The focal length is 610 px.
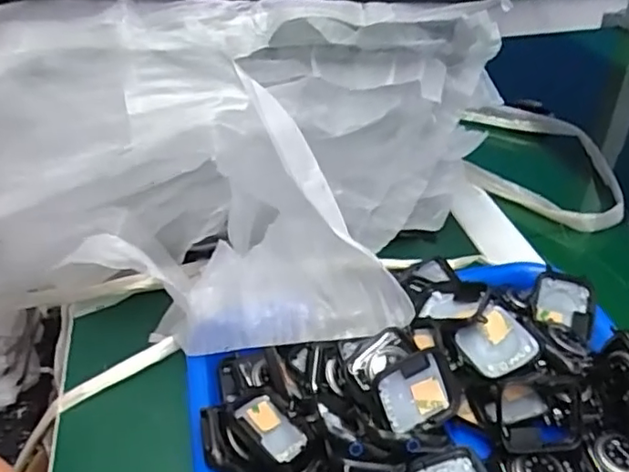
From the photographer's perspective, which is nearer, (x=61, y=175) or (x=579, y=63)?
(x=61, y=175)

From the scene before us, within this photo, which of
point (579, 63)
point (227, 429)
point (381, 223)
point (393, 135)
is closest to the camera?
point (227, 429)

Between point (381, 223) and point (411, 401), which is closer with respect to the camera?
point (411, 401)

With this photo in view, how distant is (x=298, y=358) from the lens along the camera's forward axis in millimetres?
344

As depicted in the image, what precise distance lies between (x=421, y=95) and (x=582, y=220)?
0.669 feet

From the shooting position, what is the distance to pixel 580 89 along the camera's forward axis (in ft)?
2.996

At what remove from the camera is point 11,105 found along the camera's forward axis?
1.167 feet

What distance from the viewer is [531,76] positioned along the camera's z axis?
91.9 centimetres

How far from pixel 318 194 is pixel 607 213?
262 mm

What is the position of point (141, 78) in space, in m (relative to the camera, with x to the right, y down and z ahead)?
(-0.091, -0.083, 0.322)

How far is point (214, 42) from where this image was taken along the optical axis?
322 mm

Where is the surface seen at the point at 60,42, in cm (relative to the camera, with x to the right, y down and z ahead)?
(-14.2, -10.9, 34.3)

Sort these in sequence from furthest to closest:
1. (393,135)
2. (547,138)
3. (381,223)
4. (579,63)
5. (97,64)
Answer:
(579,63) > (547,138) > (381,223) > (393,135) > (97,64)

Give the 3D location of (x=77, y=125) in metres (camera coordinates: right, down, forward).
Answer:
(-0.135, -0.063, 0.348)

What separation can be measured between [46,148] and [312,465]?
232 millimetres

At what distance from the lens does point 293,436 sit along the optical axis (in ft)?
1.047

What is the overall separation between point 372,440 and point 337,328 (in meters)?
0.065

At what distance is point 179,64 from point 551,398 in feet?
0.882

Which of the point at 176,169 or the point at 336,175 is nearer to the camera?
the point at 176,169

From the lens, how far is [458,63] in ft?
1.275

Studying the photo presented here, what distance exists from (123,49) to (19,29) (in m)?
0.068

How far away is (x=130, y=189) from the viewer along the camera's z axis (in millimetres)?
352

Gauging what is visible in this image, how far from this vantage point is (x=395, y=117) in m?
0.373
